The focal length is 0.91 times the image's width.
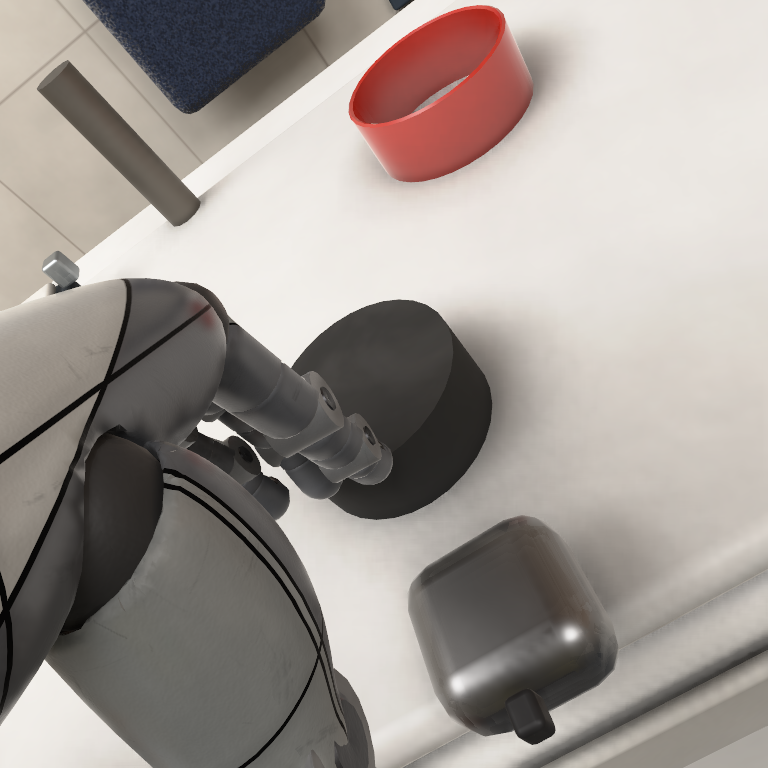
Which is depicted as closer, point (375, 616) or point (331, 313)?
point (375, 616)

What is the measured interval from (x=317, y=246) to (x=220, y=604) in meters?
0.356

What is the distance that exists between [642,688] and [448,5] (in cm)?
53.8

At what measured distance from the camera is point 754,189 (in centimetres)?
27.2

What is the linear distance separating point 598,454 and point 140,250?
1.448 feet

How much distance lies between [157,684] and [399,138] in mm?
344

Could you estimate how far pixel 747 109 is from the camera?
0.981 feet

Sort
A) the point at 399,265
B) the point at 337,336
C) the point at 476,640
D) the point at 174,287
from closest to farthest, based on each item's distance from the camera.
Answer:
the point at 174,287, the point at 476,640, the point at 337,336, the point at 399,265

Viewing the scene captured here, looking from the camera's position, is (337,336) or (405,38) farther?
(405,38)

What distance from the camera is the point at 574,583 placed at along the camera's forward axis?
18.9cm

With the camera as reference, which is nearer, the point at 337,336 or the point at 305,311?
the point at 337,336

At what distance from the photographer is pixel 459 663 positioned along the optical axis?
18.7 centimetres

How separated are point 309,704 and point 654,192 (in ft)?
0.889

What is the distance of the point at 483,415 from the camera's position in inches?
10.65

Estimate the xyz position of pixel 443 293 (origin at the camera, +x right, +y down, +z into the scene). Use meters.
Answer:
(0.028, -0.043, 0.335)

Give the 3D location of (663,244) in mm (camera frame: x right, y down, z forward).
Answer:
(112, -56, 281)

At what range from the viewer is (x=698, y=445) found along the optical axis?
0.225 meters

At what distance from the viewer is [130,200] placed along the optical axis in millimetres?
1348

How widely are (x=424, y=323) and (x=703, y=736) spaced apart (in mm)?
170

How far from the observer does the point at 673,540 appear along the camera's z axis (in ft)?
0.695

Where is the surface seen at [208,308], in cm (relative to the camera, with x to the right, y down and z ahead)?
(-3.2, -1.4, 13.0)

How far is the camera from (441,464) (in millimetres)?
258

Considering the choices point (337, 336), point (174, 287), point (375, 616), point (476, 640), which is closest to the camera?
point (174, 287)
